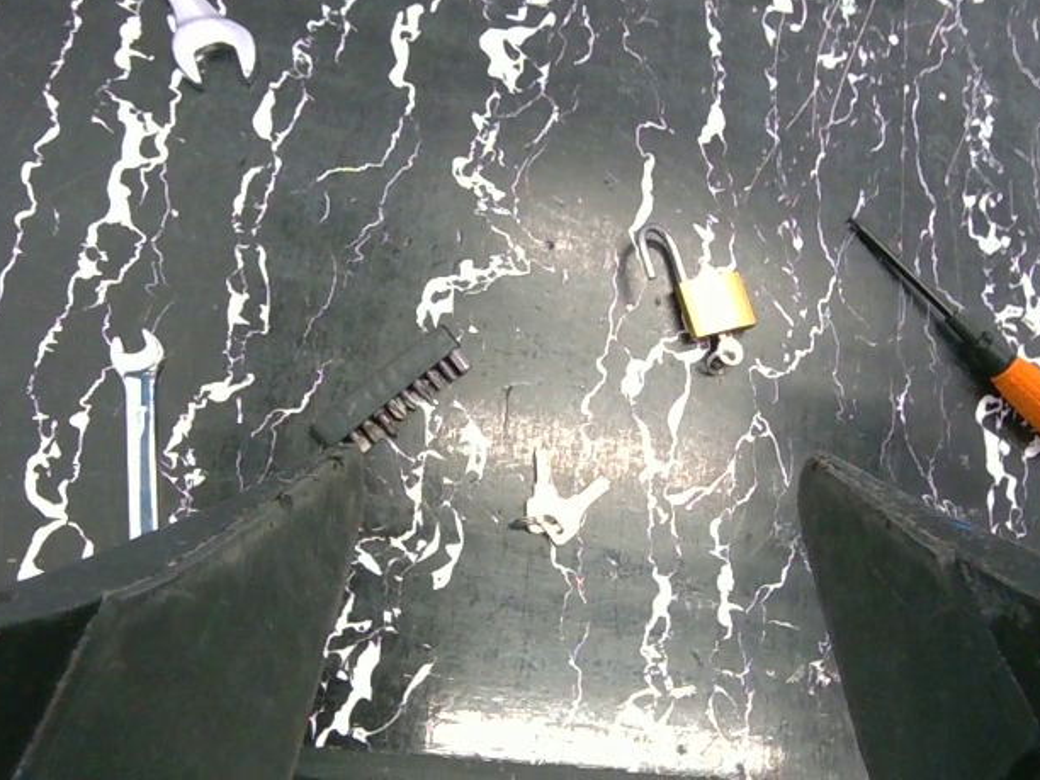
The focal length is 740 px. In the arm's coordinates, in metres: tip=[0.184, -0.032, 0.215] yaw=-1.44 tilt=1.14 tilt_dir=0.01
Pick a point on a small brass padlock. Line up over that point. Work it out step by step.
Small brass padlock: at (716, 305)
Spot straight below the gripper: (477, 522)
Offset right in the picture ≈ 0.119 m
Offset up in the picture ≈ 0.113 m
Picture right, in the arm's axes = (cos(yaw), sin(yaw)) = (cos(-1.44), sin(-1.44)) = (0.130, -0.991)
Picture up, in the arm's axes = (-sin(yaw), cos(yaw)) = (0.991, 0.130)
Move = offset right × picture right + offset up × picture up = 0.119 × (0.130, -0.991) + 0.113 × (0.991, 0.130) = (0.127, -0.103) m
Target = tip + move = (0.184, -0.032) + (0.127, -0.103) = (0.311, -0.135) m
Distance to move = √(0.127² + (-0.103)²) = 0.164 m
Lined up to begin with (within 0.02 m)? 0.164 ≥ 0.02, so no
